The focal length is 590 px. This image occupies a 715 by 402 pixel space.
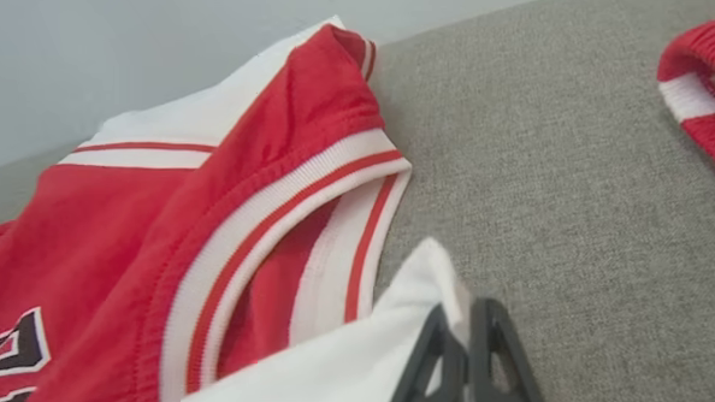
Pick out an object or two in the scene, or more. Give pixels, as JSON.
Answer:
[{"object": "white sleeve", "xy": [429, 287]}]

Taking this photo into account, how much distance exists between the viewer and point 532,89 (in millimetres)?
214

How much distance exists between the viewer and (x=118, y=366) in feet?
0.52

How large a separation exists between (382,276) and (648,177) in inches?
3.20

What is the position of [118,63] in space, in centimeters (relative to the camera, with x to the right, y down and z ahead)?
(-19.0, -11.1, 54.5)

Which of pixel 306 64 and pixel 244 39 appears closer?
pixel 306 64

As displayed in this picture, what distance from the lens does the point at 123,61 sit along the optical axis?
54.5 cm

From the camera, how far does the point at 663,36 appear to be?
20.6 centimetres

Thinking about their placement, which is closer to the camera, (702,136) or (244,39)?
(702,136)

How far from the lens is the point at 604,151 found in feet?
0.57

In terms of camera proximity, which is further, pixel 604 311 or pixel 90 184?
pixel 90 184

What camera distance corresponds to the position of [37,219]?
22.4 centimetres

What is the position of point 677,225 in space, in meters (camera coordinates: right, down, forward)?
(0.082, 0.006, 0.141)

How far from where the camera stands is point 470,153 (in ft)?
0.65

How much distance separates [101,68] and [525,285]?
0.49 m

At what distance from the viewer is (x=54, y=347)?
18.9cm

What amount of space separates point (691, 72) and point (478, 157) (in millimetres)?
71

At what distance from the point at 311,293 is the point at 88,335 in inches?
2.21
